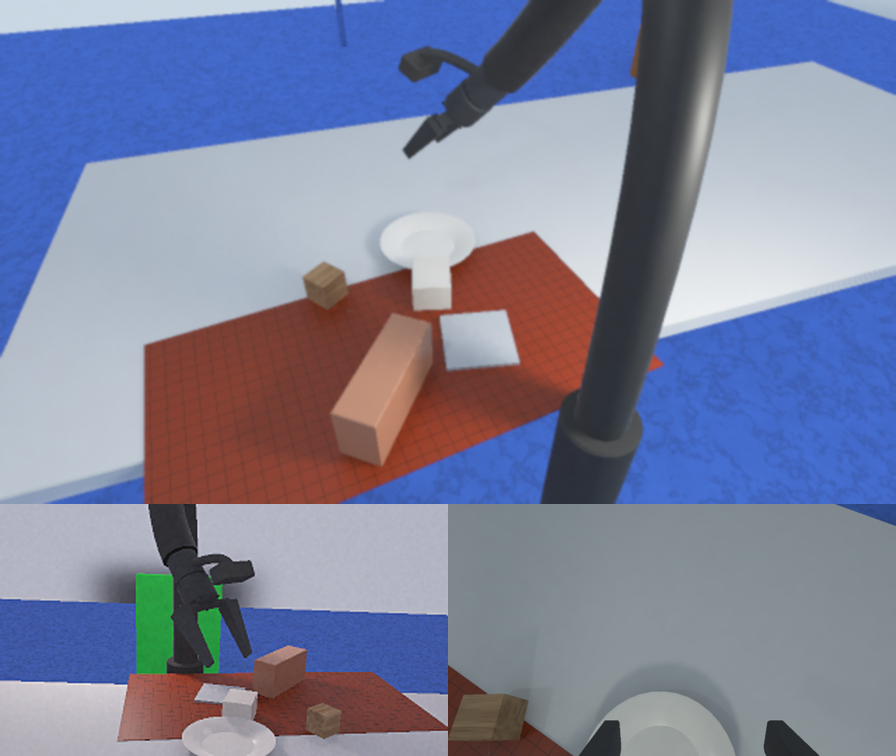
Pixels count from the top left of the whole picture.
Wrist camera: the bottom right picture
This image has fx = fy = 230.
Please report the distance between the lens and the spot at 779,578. 33.1 cm
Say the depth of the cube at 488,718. 22.2 cm
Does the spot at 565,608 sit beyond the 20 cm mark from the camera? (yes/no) yes
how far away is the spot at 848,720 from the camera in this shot 24.8 cm
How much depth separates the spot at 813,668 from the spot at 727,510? 12.2 cm
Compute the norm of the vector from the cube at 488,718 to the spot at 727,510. 43.0 cm
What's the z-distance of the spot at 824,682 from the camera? 26.6 cm
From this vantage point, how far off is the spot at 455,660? 29.7 cm
